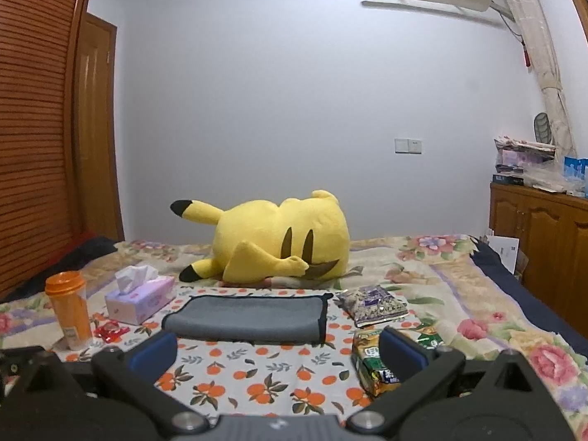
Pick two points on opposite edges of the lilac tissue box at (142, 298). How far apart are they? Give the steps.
Physical span ≈ 6.9 cm
Opposite edges: (138, 286), (148, 318)
Span in pixels = √((148 − 138)² + (318 − 286)²) = 34 px
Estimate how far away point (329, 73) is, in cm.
160.9
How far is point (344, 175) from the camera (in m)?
1.776
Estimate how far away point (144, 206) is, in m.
2.032
